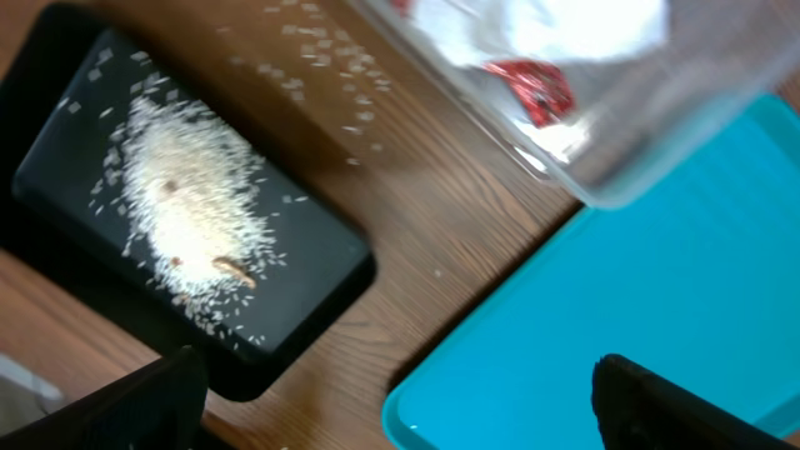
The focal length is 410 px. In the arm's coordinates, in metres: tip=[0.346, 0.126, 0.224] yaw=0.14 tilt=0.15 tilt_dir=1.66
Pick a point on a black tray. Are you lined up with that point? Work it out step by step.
Black tray: pixel (68, 241)
Going straight down, the gripper lands at: (399, 178)
Error right in the picture ≈ -0.273 m
Error up in the picture ≈ -0.055 m
Picture right, in the arm's axes = (cos(yaw), sin(yaw)) = (cos(0.14), sin(0.14)) = (0.990, 0.140)
Picture up, in the arm's axes = (-sin(yaw), cos(yaw)) = (-0.140, 0.990)
Move = error right · picture right + error up · picture up = -0.273 · (0.990, 0.140) + (-0.055) · (-0.140, 0.990) = (-0.263, -0.093) m
Target = tip + move = (0.346, 0.126) + (-0.263, -0.093) = (0.083, 0.033) m
Distance to move = √((-0.263)² + (-0.093)²) = 0.279 m
Lined up (within 0.02 m)? 0.279 ≥ 0.02, so no
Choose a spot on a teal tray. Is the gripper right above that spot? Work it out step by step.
Teal tray: pixel (659, 285)
Going straight down, the gripper lands at: (399, 178)
Error right in the picture ≈ 0.222 m
Error up in the picture ≈ -0.088 m
Picture right, in the arm's axes = (cos(yaw), sin(yaw)) = (cos(0.14), sin(0.14)) = (0.990, 0.140)
Picture up, in the arm's axes = (-sin(yaw), cos(yaw)) = (-0.140, 0.990)
Move = error right · picture right + error up · picture up = 0.222 · (0.990, 0.140) + (-0.088) · (-0.140, 0.990) = (0.232, -0.056) m
Target = tip + move = (0.346, 0.126) + (0.232, -0.056) = (0.578, 0.070) m
Distance to move = √(0.232² + (-0.056)²) = 0.239 m
Lined up (within 0.02 m)? 0.239 ≥ 0.02, so no
